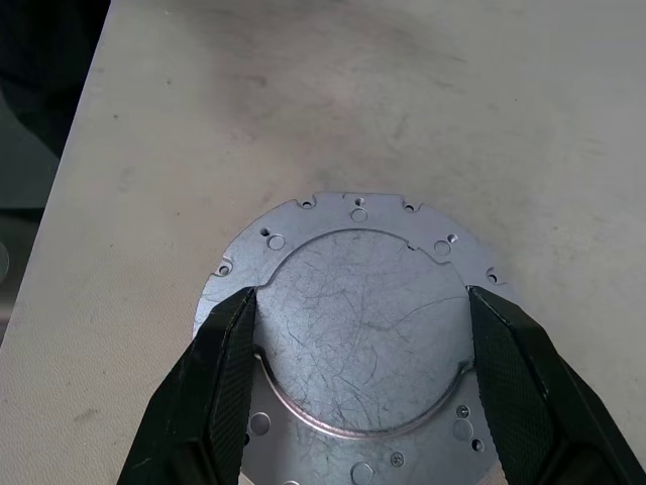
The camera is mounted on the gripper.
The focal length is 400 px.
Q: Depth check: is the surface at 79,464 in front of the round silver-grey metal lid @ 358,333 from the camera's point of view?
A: No
